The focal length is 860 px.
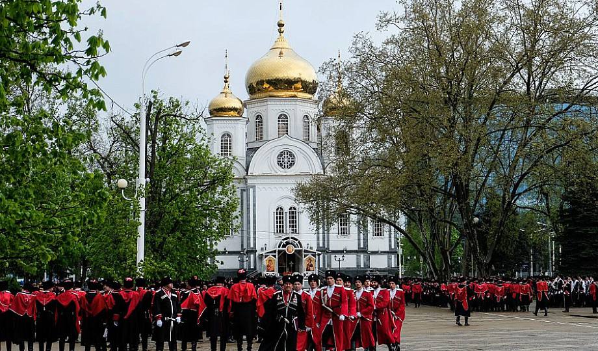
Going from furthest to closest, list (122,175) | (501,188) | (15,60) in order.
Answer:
(501,188) > (122,175) > (15,60)

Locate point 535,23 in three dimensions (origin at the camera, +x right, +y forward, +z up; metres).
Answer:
(8.88, 32.25, 5.69)

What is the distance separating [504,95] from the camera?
32906 mm

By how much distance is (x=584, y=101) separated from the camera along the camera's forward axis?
33.2 meters

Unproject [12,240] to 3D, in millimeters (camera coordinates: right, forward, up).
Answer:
(-5724, 17156, -1303)

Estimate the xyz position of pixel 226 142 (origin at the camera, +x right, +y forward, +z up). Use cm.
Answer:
(-630, 7481, 286)

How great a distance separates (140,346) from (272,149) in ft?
162

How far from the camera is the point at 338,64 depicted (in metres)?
38.1

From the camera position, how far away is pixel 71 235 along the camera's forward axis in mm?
16484

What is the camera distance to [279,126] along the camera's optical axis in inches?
2916

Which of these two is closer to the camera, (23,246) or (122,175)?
(23,246)

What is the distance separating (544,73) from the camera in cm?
3341

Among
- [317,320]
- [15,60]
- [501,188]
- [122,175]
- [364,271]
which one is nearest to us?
[15,60]

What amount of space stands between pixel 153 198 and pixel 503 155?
1531cm

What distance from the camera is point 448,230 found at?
139ft

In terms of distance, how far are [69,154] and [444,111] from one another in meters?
18.5

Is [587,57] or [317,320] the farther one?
[587,57]

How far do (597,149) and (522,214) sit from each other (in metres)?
19.4

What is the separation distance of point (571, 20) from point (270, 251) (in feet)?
133

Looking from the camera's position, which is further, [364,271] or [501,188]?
[364,271]

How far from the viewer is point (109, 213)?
26781mm

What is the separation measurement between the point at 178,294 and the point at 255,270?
4984 centimetres

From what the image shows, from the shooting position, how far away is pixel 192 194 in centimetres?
3120
